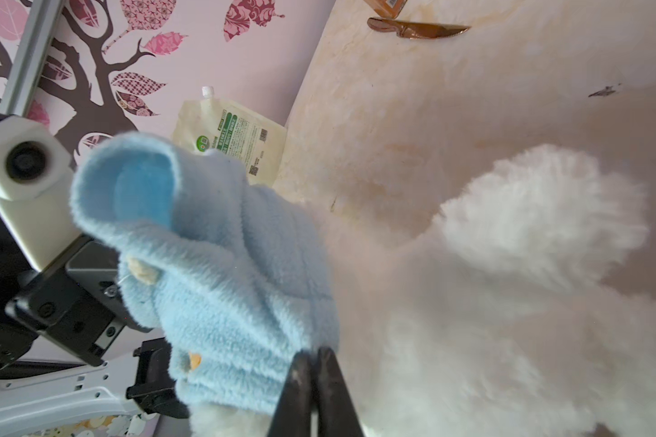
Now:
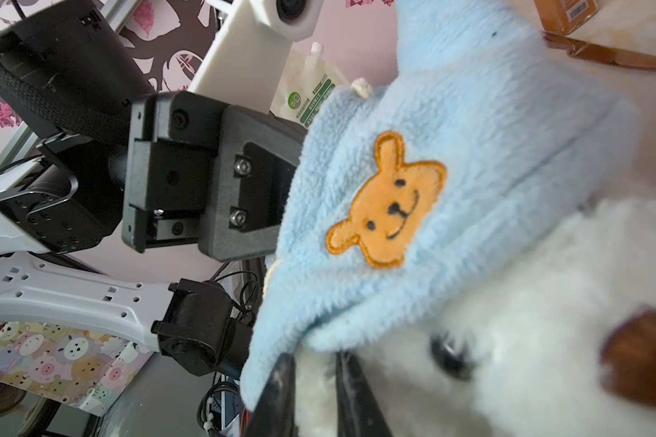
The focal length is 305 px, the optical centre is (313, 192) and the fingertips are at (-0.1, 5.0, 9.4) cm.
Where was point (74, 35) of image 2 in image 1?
out of view
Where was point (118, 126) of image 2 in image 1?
[7, 262]
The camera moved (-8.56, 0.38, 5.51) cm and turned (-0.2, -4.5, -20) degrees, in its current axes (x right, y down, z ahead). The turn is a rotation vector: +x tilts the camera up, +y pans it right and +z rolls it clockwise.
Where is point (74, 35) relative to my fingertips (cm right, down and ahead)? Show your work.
In image 1: out of view, so can't triangulate
Depth by eye ~ 16.1 cm
Right of the camera ~ -12.6 cm
Down from the camera ~ -7.8 cm
From the fingertips = (right, down, depth) - fingertips = (-12.6, -7.8, 16.1) - (-0.1, 5.0, 9.4) = (-12.5, -12.8, 6.7) cm
Between the fingers? no
